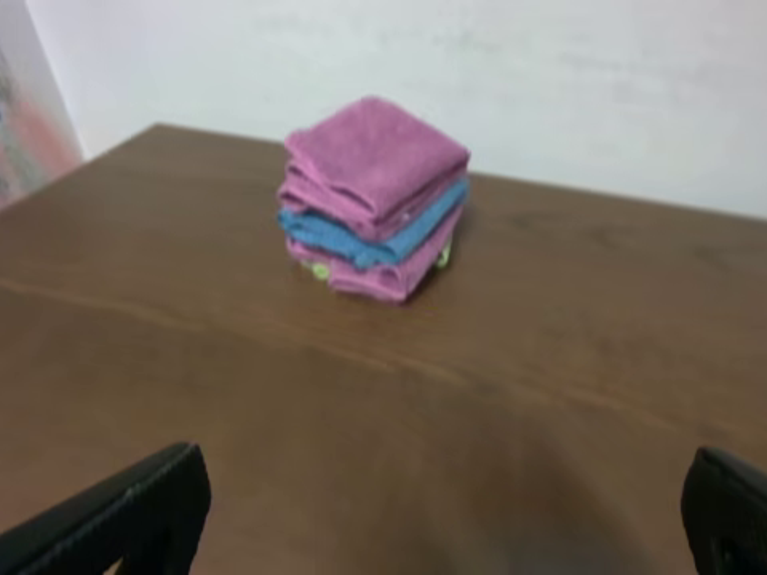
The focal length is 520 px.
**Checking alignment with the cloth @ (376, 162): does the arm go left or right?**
Left

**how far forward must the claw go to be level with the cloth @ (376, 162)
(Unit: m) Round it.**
0.36 metres

